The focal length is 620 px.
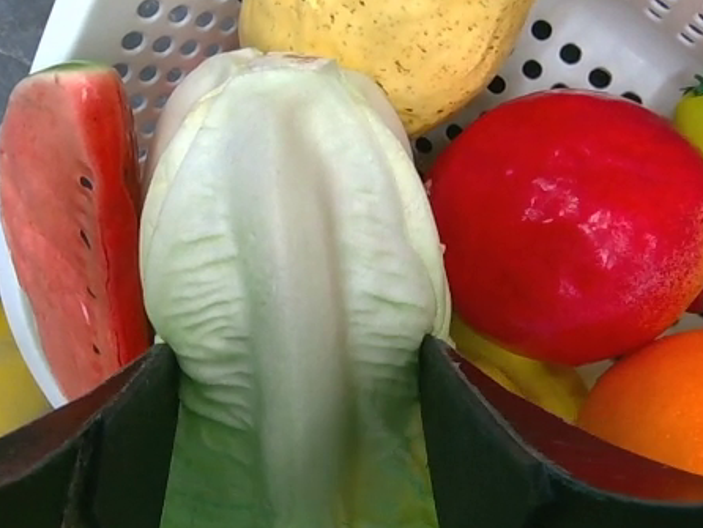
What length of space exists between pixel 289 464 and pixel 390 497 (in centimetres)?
2.6

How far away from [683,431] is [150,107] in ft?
0.612

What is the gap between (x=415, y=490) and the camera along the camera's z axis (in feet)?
0.453

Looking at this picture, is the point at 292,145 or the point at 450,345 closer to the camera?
the point at 292,145

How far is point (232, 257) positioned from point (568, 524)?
0.078 meters

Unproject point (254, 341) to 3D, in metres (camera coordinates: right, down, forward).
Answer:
(-0.020, 0.015, 0.123)

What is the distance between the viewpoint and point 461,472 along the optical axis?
104 mm

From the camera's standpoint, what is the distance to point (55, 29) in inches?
6.68

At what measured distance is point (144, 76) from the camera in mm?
201

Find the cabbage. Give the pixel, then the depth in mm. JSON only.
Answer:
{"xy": [290, 243], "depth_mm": 117}

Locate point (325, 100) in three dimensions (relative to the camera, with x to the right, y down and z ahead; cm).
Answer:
(-0.5, -3.2, 12.1)

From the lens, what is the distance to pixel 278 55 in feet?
0.447

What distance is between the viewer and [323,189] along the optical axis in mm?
120

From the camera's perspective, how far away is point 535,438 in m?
0.088

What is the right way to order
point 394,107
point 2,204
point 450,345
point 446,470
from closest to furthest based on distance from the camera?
point 446,470, point 450,345, point 394,107, point 2,204

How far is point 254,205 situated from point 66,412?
0.049 metres

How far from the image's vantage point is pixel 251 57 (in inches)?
5.34

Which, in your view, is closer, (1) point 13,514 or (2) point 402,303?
(1) point 13,514
